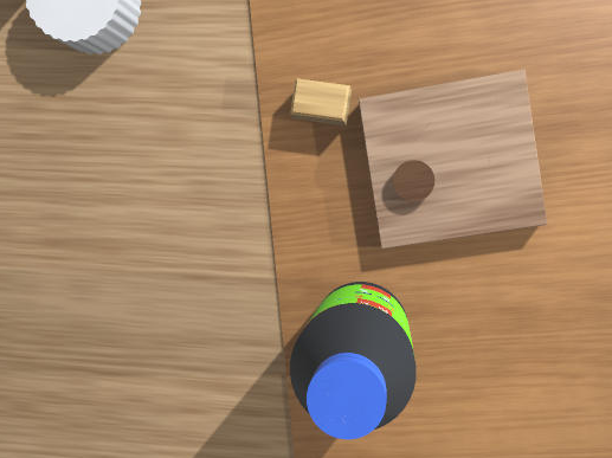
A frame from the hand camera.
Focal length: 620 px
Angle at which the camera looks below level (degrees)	82
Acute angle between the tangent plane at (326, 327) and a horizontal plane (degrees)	61
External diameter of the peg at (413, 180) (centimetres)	2
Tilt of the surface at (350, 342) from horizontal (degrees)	61
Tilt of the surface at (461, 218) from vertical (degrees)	90
